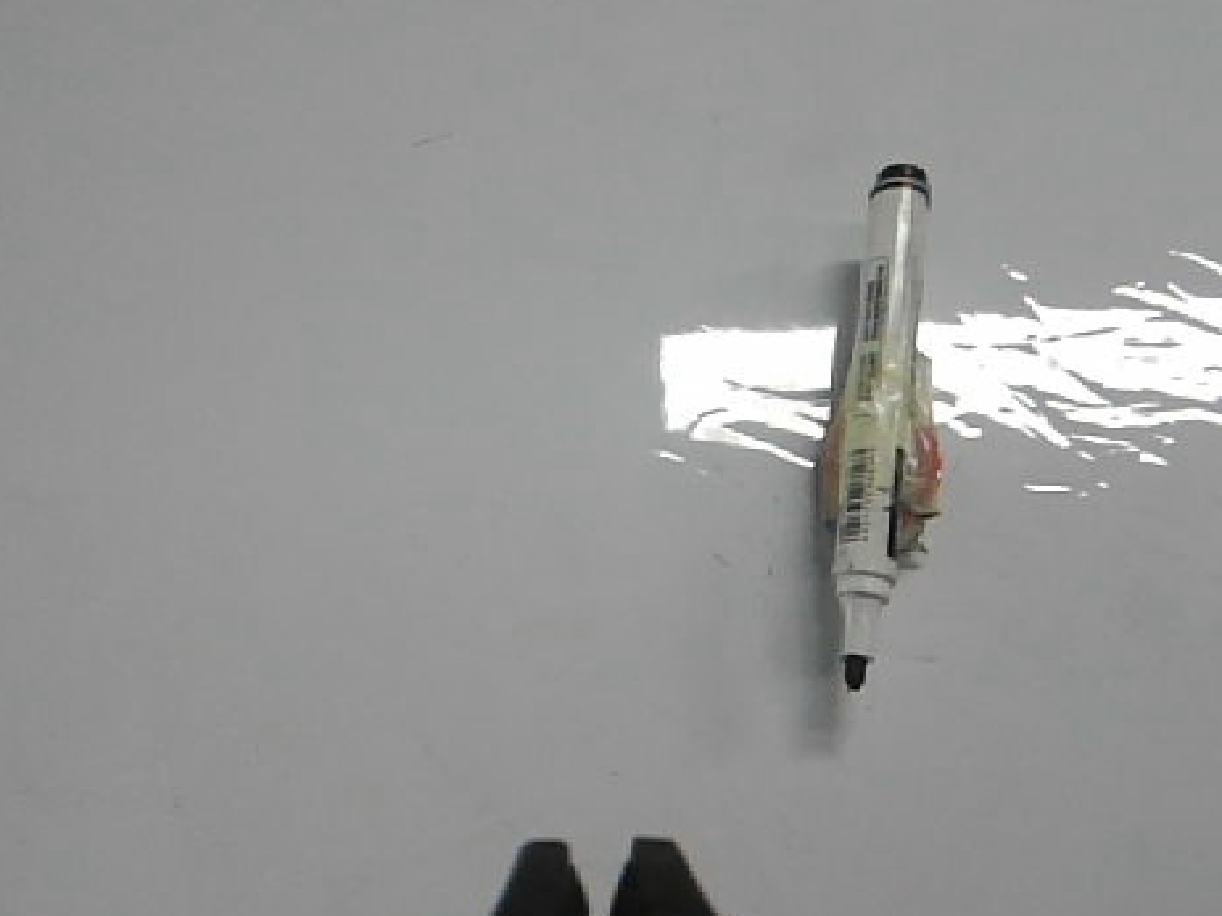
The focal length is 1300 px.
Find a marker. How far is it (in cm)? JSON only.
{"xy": [880, 444], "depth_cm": 30.4}
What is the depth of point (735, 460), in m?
0.33
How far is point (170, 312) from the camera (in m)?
0.34
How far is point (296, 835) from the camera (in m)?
0.30
